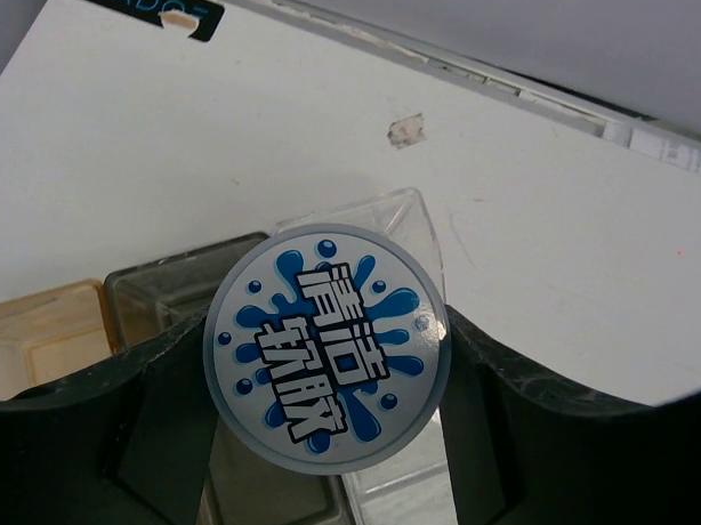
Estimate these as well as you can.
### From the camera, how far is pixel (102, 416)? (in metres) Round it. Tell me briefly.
Looks like 0.07 m.

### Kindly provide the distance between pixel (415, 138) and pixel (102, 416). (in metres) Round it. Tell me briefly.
I'd say 0.28 m.

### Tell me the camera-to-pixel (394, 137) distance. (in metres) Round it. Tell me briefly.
Its depth is about 0.31 m.

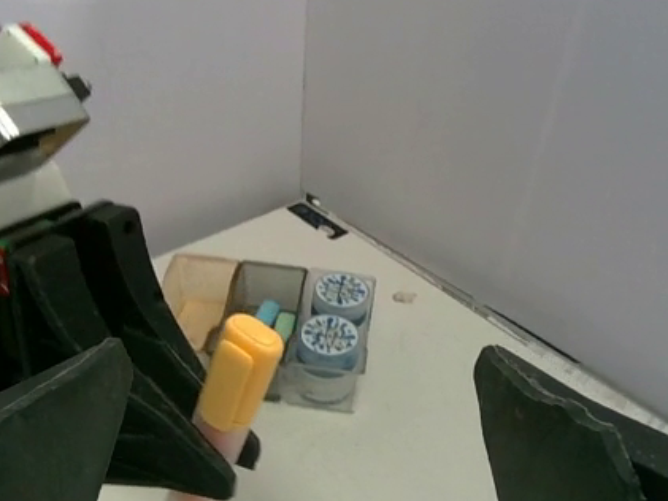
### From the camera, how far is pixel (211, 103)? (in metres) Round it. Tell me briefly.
Looks like 0.84 m.

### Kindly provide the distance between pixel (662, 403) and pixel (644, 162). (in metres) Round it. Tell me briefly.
I'd say 0.27 m.

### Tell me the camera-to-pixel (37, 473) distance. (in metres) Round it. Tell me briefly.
Its depth is about 0.10 m.

